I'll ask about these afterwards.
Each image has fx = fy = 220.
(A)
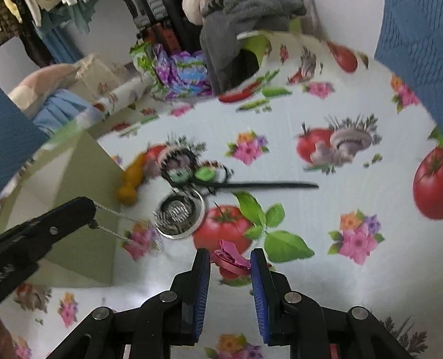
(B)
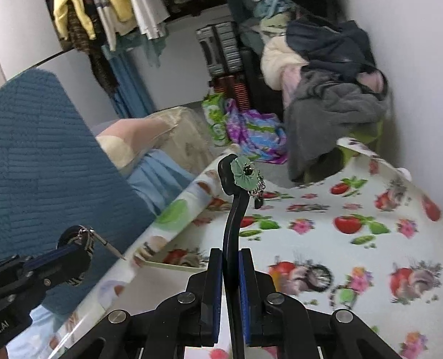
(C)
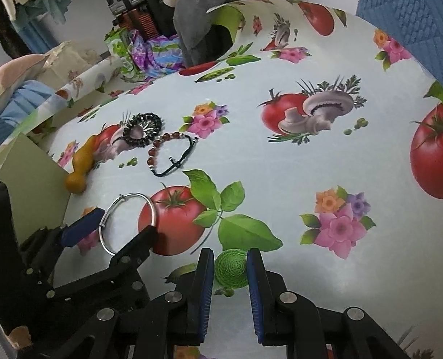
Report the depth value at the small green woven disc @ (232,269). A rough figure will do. approximately 117 mm
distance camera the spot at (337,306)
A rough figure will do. approximately 119 mm
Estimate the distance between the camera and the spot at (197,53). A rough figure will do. approximately 687 mm
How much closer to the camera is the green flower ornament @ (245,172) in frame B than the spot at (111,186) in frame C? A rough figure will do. 110 mm
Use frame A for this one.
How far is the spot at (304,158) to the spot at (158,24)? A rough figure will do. approximately 1586 mm
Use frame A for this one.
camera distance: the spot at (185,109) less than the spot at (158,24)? yes
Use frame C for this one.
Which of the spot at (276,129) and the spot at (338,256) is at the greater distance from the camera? the spot at (276,129)
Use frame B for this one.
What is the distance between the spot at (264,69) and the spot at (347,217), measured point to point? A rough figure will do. approximately 1042 mm
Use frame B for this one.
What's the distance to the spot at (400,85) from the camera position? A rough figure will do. approximately 586 mm
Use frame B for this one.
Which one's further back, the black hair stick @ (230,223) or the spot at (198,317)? the black hair stick @ (230,223)
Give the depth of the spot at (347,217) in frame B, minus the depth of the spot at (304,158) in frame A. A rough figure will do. 173 mm
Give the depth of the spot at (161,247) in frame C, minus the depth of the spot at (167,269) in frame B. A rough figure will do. -174 mm
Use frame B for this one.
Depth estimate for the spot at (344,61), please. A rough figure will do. approximately 678 mm
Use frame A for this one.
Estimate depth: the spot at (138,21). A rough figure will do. approximately 1219 mm
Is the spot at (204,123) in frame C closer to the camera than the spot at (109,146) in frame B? yes
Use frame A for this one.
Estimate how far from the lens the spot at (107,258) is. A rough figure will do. approximately 239 mm
